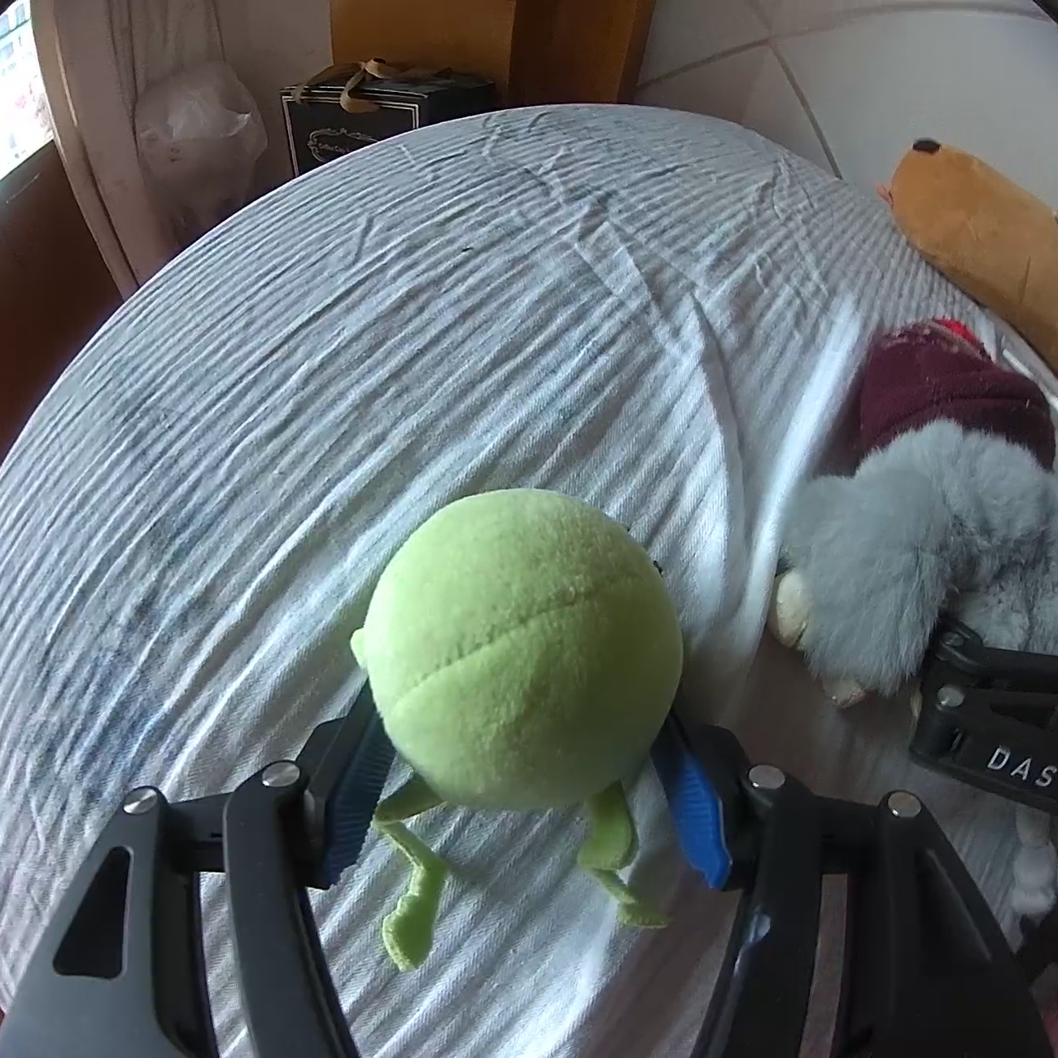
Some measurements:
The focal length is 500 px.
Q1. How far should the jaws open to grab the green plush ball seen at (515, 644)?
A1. Just about 5.8 centimeters.

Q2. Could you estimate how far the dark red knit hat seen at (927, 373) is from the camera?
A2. About 13.0 centimeters.

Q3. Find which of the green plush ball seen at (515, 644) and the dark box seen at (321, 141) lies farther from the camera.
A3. the dark box

